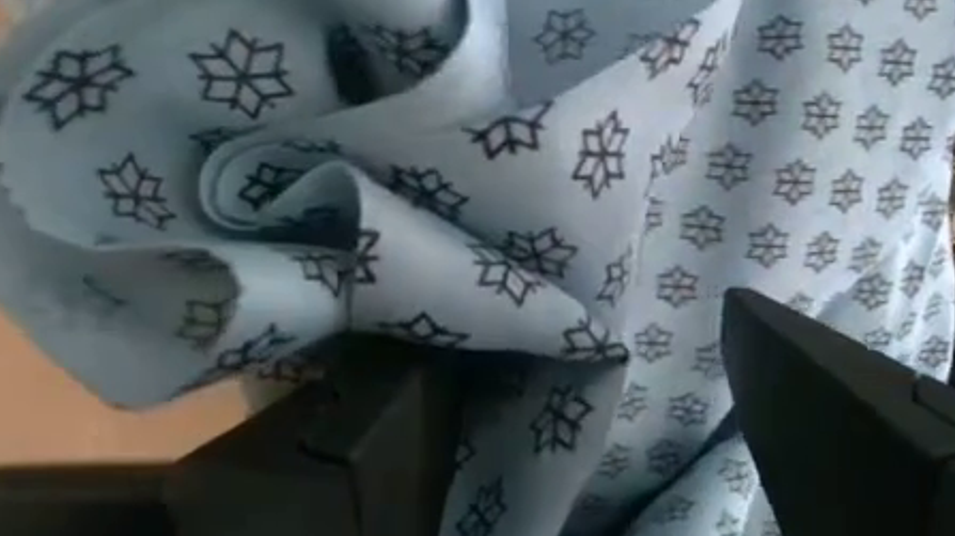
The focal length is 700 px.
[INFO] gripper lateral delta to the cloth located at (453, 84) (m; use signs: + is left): 0.021
